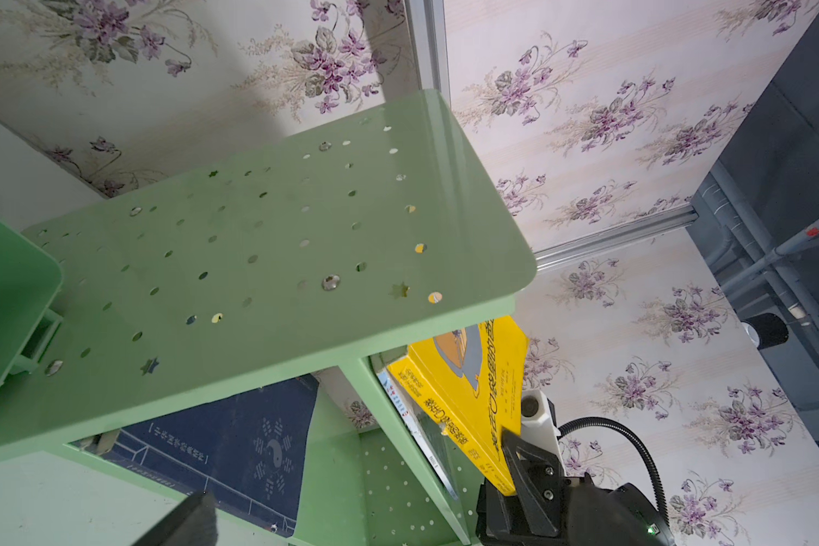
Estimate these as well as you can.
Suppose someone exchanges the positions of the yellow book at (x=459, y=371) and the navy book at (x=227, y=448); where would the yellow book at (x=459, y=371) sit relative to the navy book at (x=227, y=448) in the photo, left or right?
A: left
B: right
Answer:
A
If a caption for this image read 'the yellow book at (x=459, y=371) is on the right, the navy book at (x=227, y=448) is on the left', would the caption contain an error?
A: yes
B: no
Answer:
B
